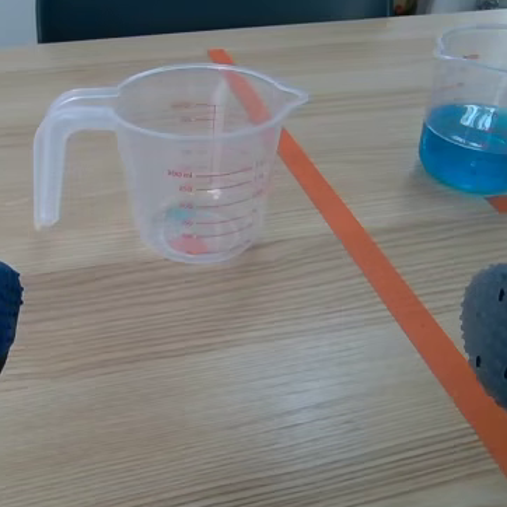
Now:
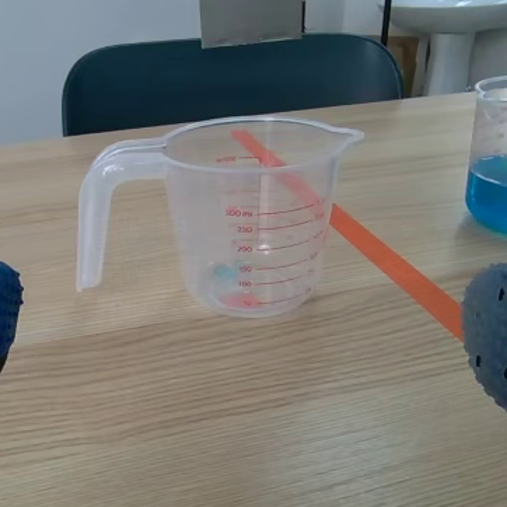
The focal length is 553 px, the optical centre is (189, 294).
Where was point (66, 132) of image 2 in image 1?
[40, 38]
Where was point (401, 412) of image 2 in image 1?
[310, 362]
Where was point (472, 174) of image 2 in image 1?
[426, 126]
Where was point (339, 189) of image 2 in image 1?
[303, 125]
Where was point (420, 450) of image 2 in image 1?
[319, 397]
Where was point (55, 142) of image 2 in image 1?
[27, 50]
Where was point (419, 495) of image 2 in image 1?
[308, 436]
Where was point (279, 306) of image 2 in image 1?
[220, 253]
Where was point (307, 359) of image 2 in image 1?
[238, 307]
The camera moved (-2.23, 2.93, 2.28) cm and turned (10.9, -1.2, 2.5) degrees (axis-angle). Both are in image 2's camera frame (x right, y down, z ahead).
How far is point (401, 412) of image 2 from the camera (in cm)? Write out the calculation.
Same point in image 1: (310, 362)
Lens distortion: small
Without the rotation = (310, 362) rotated by (-10.9, 1.2, -2.5) degrees = (333, 467)
Disparity in x = 333 - 401 = -68 px
Pixels from centre = 333 - 189 = 144 px
Depth = (focal length × move right - pixels from centre × move ahead) / disparity = (553 × (-2.23) - 144 × 2.28) / (-68) = (-1233.19 - 328.32) / (-68) = -1561.51 / (-68) = 23.0 cm
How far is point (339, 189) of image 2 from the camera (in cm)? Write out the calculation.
Same point in image 1: (303, 125)
Lens distortion: small
Without the rotation = (303, 125) rotated by (-10.9, 1.2, -2.5) degrees = (305, 230)
Disparity in y = 230 - 189 = 41 px
Pixels from centre = 230 - 294 = -64 px
Depth = (focal length × move down - pixels from centre × move ahead) / disparity = (553 × 2.93 - (-64) × 2.28) / 41 = (1620.29 - (-145.92)) / 41 = 1766.21 / 41 = 43.1 cm
